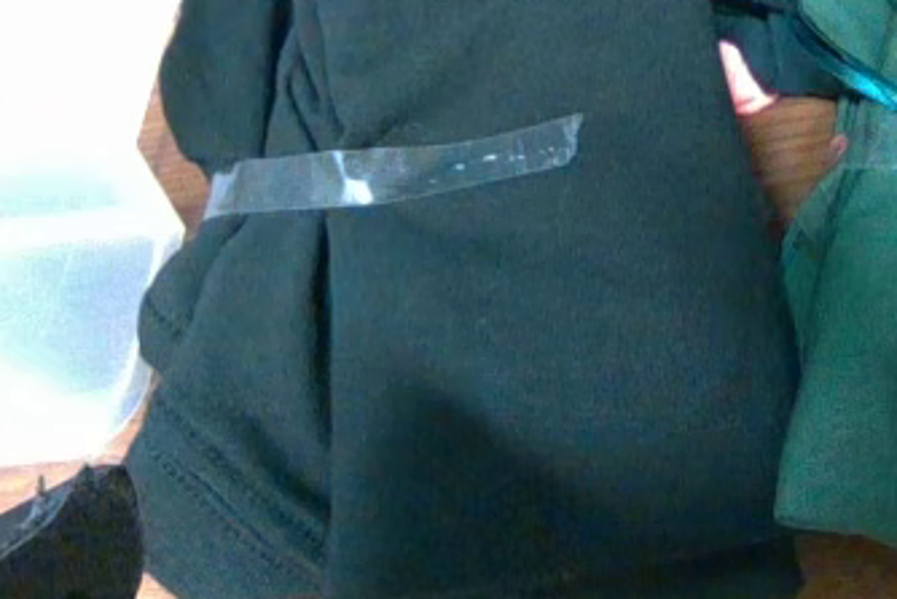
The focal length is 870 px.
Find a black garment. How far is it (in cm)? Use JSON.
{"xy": [463, 431], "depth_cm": 16.8}
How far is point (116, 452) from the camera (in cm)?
21.5
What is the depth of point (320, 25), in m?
0.20
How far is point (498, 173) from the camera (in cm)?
18.9
